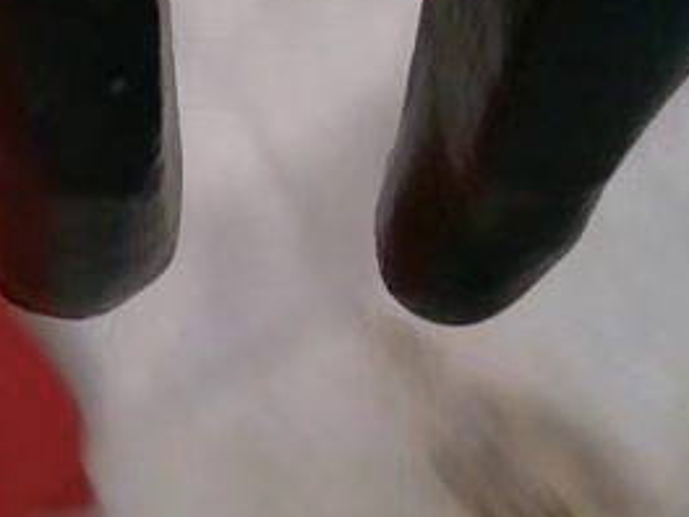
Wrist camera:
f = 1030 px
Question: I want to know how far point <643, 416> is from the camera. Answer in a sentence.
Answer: Point <643, 416> appears at a camera distance of 0.698 m.

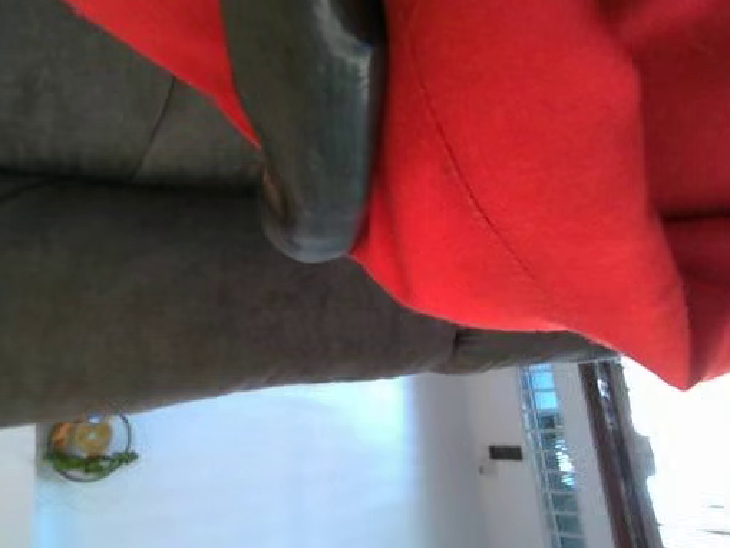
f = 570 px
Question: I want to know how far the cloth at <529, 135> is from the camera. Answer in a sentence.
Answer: The cloth at <529, 135> appears at a camera distance of 0.055 m.

